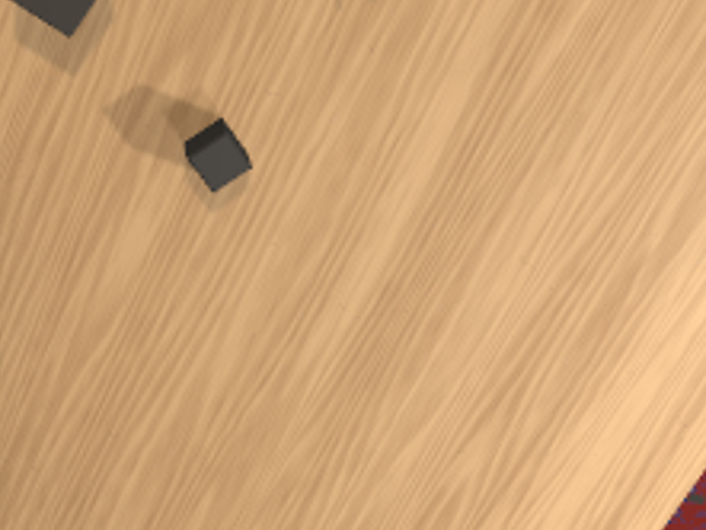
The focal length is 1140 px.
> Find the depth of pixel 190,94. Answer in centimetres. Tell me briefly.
The range from the camera to pixel 190,94 is 43.5 cm.
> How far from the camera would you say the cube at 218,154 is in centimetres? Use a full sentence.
By my estimate, the cube at 218,154 is 42.9 cm from the camera.
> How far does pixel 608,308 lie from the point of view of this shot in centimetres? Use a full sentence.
The distance from the camera to pixel 608,308 comes out to 51.7 cm.
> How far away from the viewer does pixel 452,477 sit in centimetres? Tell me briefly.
The distance from the camera to pixel 452,477 is 54.4 cm.
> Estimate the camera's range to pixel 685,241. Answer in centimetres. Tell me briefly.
From the lens, pixel 685,241 is about 50.9 cm away.
